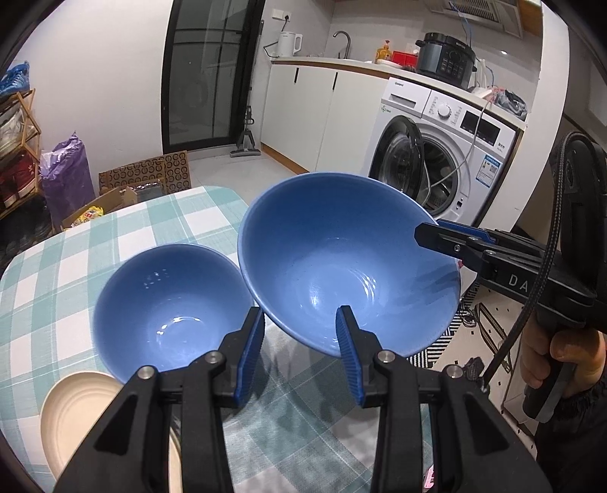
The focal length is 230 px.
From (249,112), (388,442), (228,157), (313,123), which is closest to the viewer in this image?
(388,442)

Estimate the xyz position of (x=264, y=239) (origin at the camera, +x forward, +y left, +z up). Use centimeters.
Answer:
(17.6, 2.8, 0.9)

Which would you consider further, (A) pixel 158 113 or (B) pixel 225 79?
(B) pixel 225 79

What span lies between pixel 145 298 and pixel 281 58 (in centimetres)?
190.0

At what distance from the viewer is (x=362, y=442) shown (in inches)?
7.48

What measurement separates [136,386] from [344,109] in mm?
1407

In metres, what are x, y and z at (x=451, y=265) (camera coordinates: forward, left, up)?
(0.161, -0.122, -0.011)

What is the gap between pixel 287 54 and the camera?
4.331 feet

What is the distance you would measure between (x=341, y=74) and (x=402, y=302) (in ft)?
4.495

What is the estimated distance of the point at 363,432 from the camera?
0.200 meters

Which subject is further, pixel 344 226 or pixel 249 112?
pixel 249 112

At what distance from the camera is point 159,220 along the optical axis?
408 mm

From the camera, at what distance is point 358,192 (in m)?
0.214

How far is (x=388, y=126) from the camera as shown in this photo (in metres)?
0.803

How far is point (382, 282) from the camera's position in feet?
0.685

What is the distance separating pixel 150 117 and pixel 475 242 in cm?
123.3

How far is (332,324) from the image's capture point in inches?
7.38

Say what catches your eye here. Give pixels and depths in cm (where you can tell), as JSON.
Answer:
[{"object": "washing machine", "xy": [436, 163], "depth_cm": 81.4}, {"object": "beige plate", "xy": [76, 413]}, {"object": "large blue bowl", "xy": [342, 266], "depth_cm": 22.1}, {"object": "checked table", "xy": [152, 224], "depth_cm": 39.4}, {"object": "smaller blue bowl", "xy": [171, 307], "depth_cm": 24.9}]
